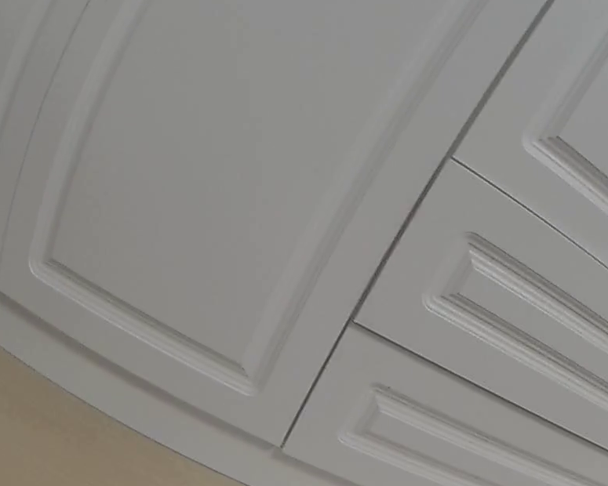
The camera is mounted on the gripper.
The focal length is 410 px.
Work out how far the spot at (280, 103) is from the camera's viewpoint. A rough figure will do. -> 15 inches
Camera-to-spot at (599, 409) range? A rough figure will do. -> 14 inches
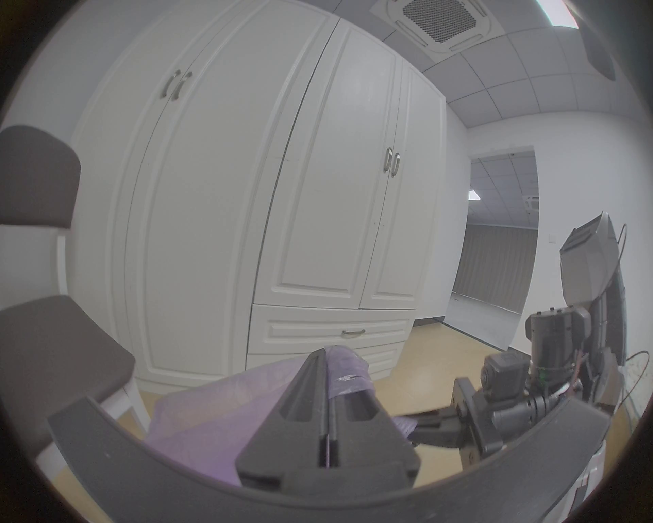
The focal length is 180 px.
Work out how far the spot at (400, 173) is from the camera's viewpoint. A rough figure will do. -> 26 inches
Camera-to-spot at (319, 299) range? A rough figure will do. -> 23 inches
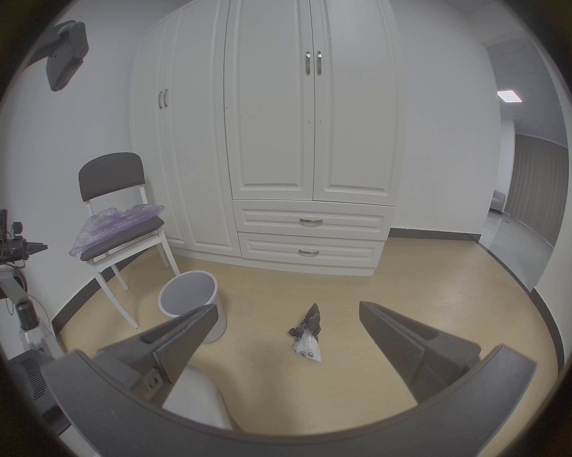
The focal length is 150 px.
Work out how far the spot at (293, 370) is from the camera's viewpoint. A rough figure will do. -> 17 inches
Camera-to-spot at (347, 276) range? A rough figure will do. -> 34 inches
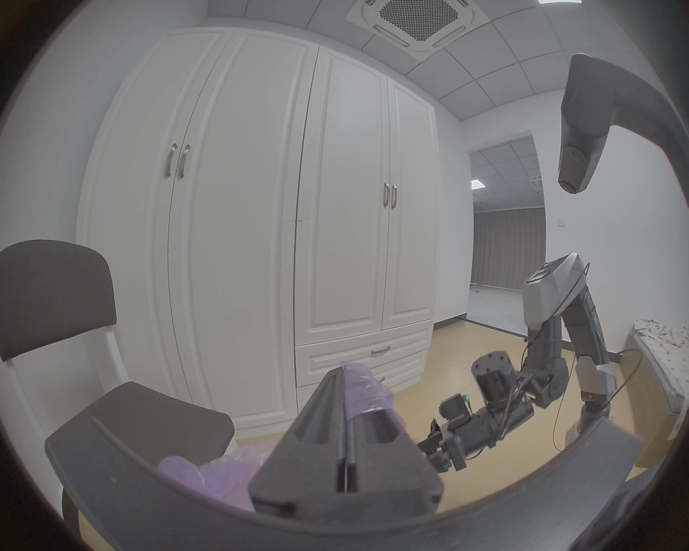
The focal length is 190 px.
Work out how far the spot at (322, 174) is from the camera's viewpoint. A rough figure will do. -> 24 inches
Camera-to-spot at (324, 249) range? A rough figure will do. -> 26 inches
